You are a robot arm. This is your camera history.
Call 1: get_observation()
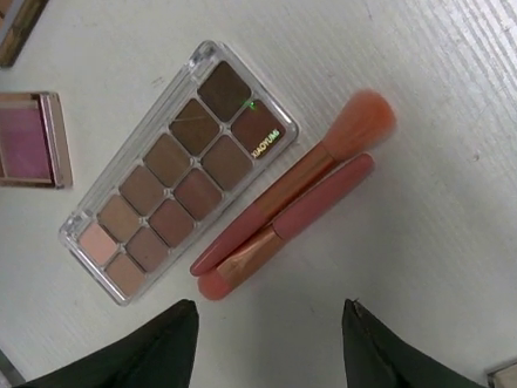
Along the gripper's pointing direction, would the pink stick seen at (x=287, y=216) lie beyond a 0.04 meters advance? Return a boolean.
True
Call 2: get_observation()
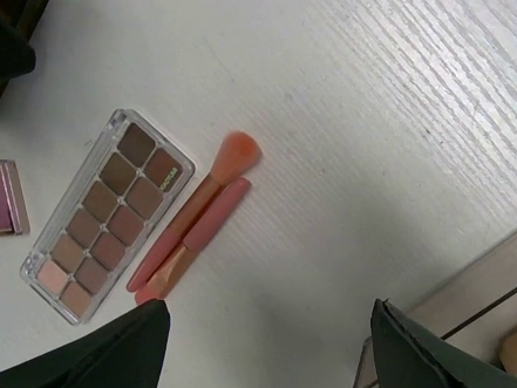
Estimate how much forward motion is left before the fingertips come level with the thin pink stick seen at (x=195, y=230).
0.089 meters
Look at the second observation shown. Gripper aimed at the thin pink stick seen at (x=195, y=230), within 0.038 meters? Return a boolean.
False
